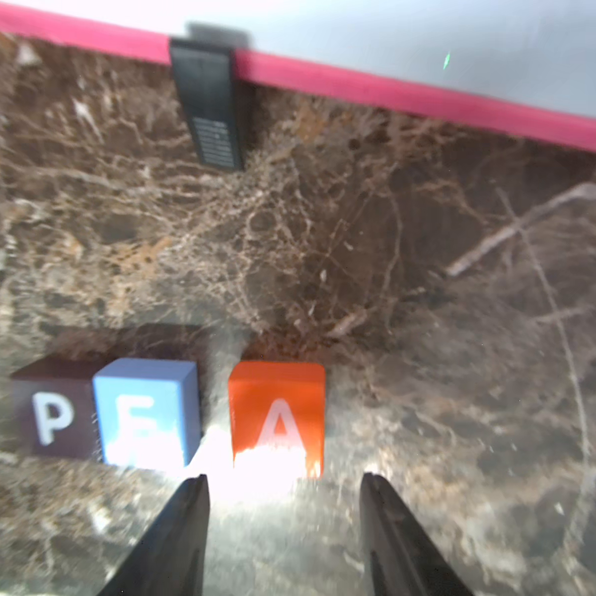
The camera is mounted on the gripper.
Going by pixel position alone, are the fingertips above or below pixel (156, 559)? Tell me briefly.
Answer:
The fingertips appear above pixel (156, 559) in the frame.
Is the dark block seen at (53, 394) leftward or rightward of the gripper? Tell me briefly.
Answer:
From what I can see, left.
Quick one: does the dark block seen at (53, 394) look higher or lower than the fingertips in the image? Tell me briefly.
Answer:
The dark block seen at (53, 394) is higher in the image.
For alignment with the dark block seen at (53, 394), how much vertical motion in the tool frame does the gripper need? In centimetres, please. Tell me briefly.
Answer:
Nudge it 1.4cm up.
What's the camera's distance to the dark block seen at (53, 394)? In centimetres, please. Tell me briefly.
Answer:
11.0cm, roughly.
